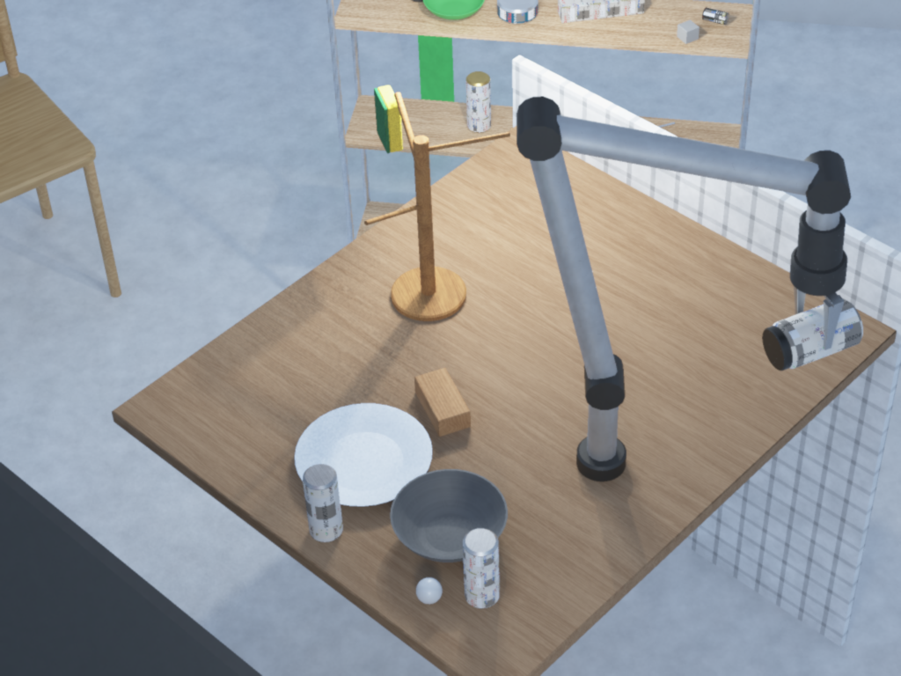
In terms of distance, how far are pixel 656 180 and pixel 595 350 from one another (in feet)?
2.43

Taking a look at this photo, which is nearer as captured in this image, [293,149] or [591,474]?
[591,474]

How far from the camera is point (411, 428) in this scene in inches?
121.23

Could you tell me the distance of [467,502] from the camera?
296.7 centimetres

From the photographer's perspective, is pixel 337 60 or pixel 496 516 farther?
pixel 337 60

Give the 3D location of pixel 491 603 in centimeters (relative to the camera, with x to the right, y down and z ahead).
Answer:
(6.2, 40.3, 282.5)

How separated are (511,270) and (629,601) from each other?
3.101 feet

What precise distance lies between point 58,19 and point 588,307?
3262 millimetres

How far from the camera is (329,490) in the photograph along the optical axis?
284.9 cm

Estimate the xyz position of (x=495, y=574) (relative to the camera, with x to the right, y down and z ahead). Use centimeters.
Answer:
(6.8, 35.4, 278.6)

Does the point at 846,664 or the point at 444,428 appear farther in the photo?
the point at 846,664

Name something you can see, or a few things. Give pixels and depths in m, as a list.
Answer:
- sponge [388, 119]: 3.205 m
- plate [366, 451]: 3.064 m

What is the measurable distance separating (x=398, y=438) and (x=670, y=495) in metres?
0.46

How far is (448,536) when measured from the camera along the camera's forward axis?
293.0 centimetres

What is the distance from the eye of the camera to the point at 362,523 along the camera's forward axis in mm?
2960

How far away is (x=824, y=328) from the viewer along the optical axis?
274.9cm

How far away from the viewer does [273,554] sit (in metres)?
4.09

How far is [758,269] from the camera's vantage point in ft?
11.00
